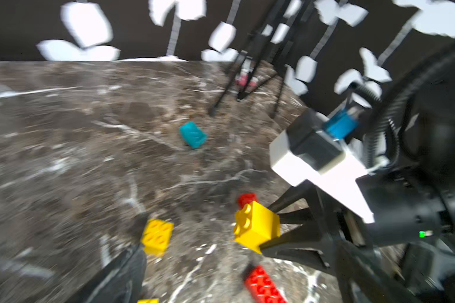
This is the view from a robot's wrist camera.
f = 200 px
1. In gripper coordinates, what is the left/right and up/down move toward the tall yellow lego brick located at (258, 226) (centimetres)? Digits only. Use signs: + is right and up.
(2.2, -7.8)
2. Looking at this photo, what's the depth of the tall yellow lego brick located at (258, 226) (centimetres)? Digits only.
20.2
